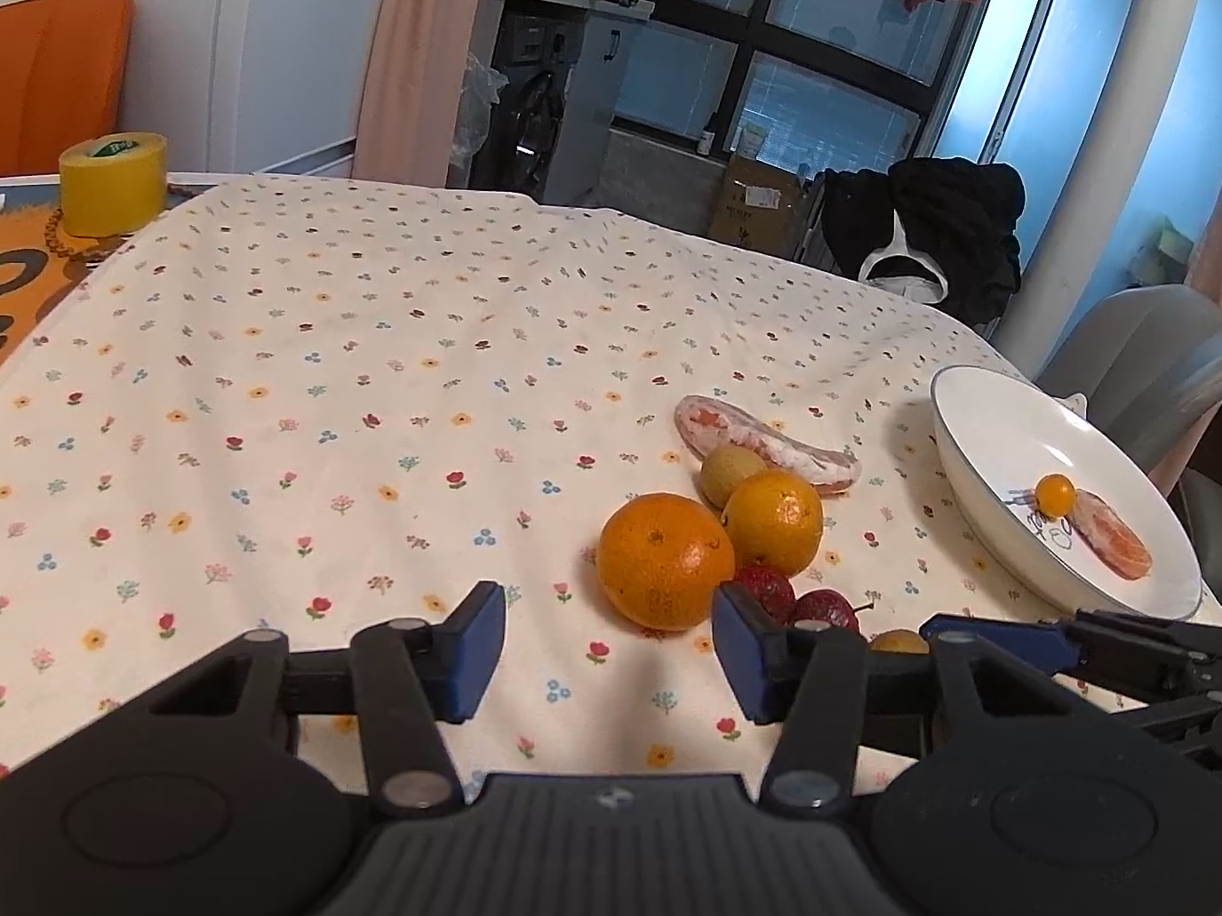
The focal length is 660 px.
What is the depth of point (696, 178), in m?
2.581
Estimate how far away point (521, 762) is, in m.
0.157
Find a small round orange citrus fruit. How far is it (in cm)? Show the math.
Location: (660, 561)
Edges: (627, 617), (698, 503)
Size in the image = √((698 − 627)² + (617 − 503)²) = 134 px
True size ≈ 4.1 cm
Distance = focal length × true size / size in the image = 660 × 4.1 / 134 = 20.2 cm
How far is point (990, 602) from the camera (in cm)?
25.8
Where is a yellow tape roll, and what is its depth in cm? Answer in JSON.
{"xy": [112, 179], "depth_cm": 29.7}
